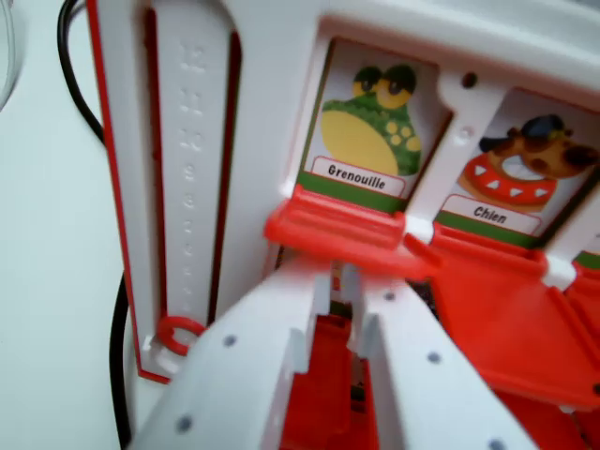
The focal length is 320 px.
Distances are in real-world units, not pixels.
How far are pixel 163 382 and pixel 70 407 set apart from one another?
0.041 meters

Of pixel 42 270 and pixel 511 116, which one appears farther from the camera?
pixel 42 270

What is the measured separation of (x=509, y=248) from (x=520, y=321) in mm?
21

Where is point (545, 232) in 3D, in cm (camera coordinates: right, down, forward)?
(5.4, 0.4, 7.2)

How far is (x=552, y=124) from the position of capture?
2.36 inches

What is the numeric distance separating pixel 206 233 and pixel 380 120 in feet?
0.164

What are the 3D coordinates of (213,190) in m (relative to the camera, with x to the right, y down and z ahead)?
(-0.021, -0.006, 0.075)

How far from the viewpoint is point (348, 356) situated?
8.7cm

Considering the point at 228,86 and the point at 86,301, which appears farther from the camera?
the point at 86,301

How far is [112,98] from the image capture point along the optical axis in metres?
0.065

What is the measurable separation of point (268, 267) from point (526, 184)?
0.201 feet

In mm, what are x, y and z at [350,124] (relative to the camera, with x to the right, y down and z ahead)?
(10, -19, 67)

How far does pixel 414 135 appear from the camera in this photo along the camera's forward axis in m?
0.066

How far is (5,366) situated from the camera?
0.429ft

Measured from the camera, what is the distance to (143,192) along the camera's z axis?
0.077 meters

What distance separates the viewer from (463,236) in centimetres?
7.3

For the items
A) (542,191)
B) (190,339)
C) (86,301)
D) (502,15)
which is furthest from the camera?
(86,301)

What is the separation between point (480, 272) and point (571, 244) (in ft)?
0.069

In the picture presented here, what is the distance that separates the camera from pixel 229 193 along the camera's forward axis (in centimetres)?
7.4

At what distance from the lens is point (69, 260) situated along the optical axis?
0.142 meters

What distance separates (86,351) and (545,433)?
15.9 centimetres

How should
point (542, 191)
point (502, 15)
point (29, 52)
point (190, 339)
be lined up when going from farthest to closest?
point (29, 52) > point (190, 339) > point (542, 191) > point (502, 15)
